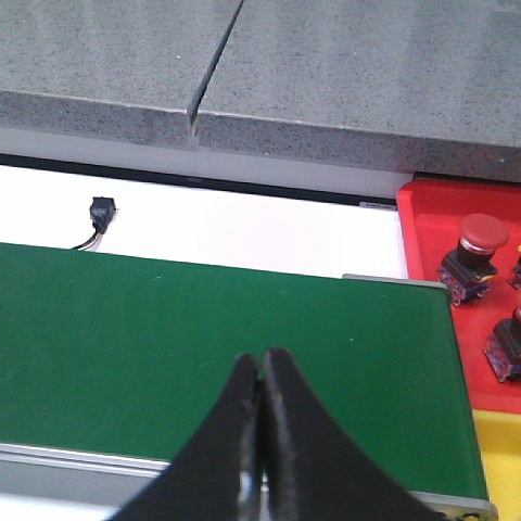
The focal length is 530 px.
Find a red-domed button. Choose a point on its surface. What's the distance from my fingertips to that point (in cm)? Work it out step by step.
Where the fingertips would meet: at (270, 394), depth: about 11.7 cm
Red-domed button: at (483, 230), depth: about 42.2 cm
Forward = object depth - fingertip depth = 42.2 - 11.7 = 30.5 cm
Right of the fingertips: about 17.5 cm
Down from the fingertips: about -4.6 cm
Total distance = sqrt(forward^2 + right^2 + down^2) = sqrt(30.5^2 + 17.5^2 + (-4.6)^2) = 35.5 cm
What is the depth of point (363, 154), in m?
0.509
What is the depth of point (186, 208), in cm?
54.4
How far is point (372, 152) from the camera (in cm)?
50.7
